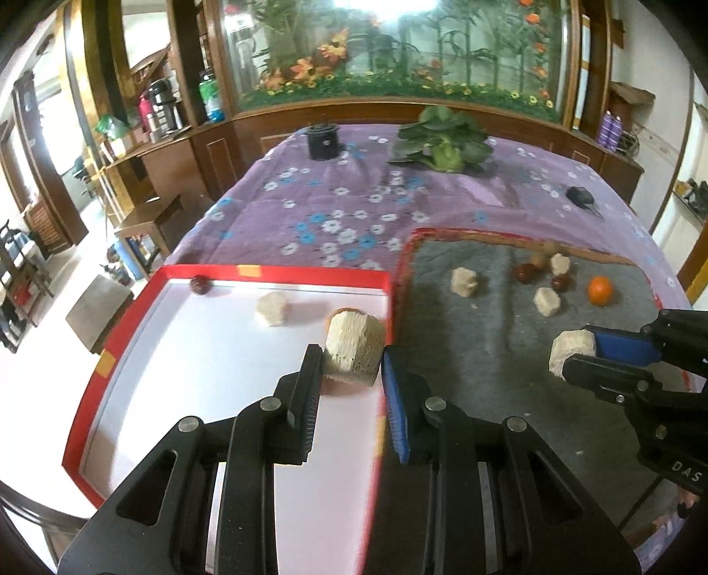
So how far away from us is the spot at (206, 326) in this picture? Roughly is fine.
23cm
Report the depth value at the spot at (157, 404). Roughly is fine.
17cm
From the camera, how far is the spot at (487, 148)? Roughly is fine.
35cm
Which is nearer to the camera, would you say: the spot at (149, 264) or the spot at (206, 328)?
the spot at (206, 328)
What distance is there between the spot at (487, 148) and the spot at (157, 404)? Roughly is fine.
52cm
At what distance from the camera does the spot at (243, 142) appear? Roughly is fine.
124cm
please estimate depth for the spot at (425, 92)
Roughly is fine.
102cm
